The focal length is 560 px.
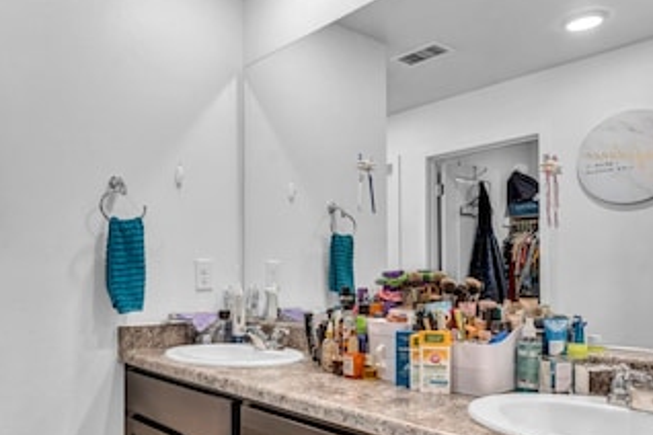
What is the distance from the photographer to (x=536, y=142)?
5.13 ft

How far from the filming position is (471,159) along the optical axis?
5.55 ft

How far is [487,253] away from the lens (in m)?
1.59

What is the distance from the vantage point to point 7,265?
5.44 ft

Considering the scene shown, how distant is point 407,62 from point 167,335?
4.11 ft

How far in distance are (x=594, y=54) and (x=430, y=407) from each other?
0.94 metres

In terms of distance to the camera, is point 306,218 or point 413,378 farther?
point 306,218

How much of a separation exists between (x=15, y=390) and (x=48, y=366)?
5.0 inches

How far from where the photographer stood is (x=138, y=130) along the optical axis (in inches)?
81.0

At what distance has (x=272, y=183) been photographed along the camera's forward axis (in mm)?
2288

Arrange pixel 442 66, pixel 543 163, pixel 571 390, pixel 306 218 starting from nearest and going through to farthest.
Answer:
pixel 571 390, pixel 543 163, pixel 442 66, pixel 306 218

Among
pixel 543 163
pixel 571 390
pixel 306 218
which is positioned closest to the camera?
pixel 571 390

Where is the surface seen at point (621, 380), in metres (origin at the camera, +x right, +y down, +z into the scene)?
(0.58, 0.34, 1.19)

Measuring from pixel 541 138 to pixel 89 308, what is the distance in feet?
4.85

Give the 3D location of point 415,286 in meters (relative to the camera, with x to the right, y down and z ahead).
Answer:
(0.25, 0.21, 1.69)

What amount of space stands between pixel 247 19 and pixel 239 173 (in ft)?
2.15

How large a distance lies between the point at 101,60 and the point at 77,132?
29cm

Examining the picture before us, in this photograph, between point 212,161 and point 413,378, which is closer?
point 413,378

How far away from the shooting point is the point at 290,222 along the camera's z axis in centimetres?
220

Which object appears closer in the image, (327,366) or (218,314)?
(327,366)

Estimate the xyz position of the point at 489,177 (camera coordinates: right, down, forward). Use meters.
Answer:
(0.43, -0.09, 1.62)

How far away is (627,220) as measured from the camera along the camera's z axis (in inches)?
56.0

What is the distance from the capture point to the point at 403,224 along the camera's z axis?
5.97 ft
